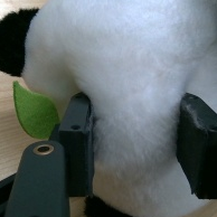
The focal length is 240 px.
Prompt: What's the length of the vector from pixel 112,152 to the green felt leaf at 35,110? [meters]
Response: 0.051 m

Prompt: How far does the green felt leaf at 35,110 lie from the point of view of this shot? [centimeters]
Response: 12.5 cm

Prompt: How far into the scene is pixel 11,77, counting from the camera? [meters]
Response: 0.187 m

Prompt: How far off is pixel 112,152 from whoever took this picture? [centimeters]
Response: 9.7 cm

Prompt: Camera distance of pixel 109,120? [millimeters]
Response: 92 mm

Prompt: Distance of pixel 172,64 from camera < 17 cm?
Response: yes

